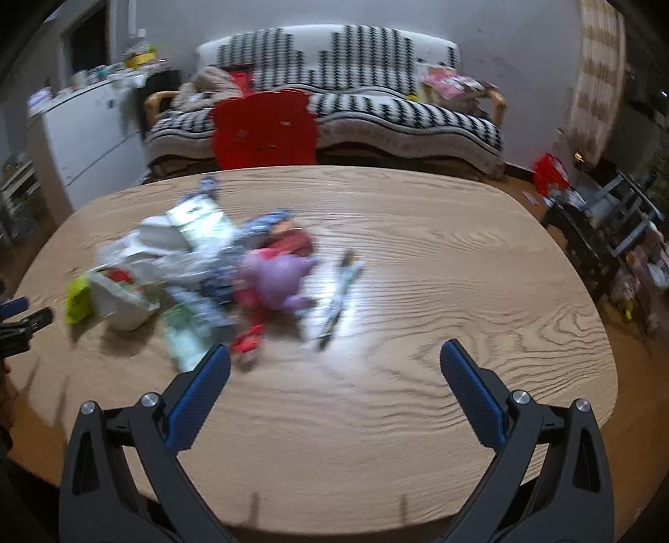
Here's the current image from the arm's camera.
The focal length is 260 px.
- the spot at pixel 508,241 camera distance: 334 mm
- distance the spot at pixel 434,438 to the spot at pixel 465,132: 1074 mm
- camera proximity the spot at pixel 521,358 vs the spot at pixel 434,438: the spot at pixel 434,438
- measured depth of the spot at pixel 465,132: 831 mm
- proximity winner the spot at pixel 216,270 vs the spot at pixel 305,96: the spot at pixel 216,270
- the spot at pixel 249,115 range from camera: 643 mm
